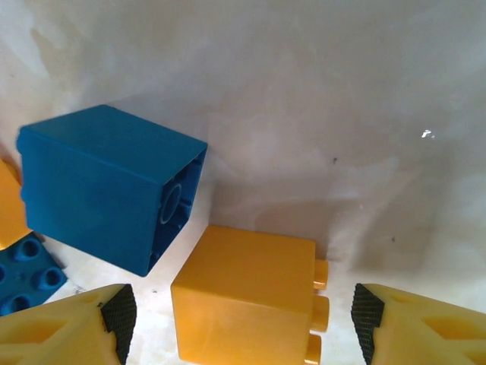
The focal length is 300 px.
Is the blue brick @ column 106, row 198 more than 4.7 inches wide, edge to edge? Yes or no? no
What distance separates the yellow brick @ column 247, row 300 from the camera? Its depth is about 77 millimetres.
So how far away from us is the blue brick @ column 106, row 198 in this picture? I'd say 72 millimetres.
